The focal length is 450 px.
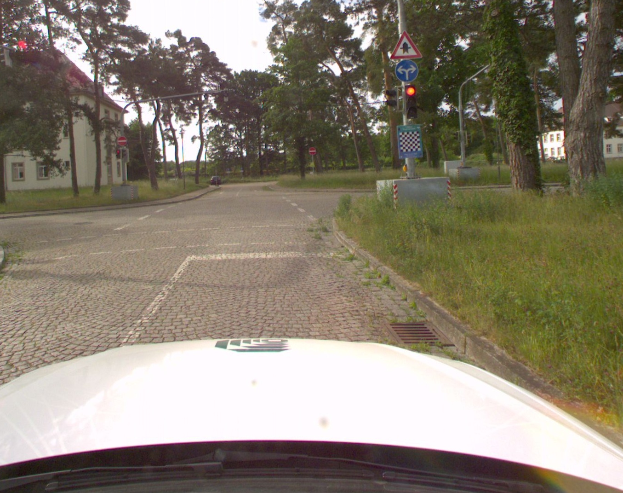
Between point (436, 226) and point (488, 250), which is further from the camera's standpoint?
point (436, 226)

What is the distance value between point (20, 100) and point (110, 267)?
22.0 metres

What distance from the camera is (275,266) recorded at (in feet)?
24.0

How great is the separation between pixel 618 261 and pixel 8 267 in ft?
33.3

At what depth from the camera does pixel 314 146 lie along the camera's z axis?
41.2 meters

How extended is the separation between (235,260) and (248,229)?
4310 mm

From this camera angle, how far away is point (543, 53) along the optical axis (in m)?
17.6

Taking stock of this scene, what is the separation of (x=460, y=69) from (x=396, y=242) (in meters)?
37.5

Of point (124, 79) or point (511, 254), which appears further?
point (124, 79)

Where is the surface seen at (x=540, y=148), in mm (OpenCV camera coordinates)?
(5994, -2654, 12691)

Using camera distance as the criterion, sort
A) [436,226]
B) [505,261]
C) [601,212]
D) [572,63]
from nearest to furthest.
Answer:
[505,261], [436,226], [601,212], [572,63]

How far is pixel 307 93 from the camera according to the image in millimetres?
37760

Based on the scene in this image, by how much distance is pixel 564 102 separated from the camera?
12.2 metres

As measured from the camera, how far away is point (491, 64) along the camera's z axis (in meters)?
12.8

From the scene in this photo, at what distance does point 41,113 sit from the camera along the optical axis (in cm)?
2610

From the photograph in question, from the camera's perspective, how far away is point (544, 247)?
636 centimetres

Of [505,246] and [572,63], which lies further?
[572,63]

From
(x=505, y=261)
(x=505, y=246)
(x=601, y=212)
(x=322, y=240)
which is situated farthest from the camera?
(x=322, y=240)

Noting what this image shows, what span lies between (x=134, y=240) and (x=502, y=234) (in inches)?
315

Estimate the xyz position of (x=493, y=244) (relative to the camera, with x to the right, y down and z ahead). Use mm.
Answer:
(2600, -83, 7142)

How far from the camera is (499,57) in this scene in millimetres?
12398

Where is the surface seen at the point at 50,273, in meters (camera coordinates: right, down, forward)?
(-4.56, 0.49, 7.36)

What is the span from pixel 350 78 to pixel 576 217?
3399 centimetres
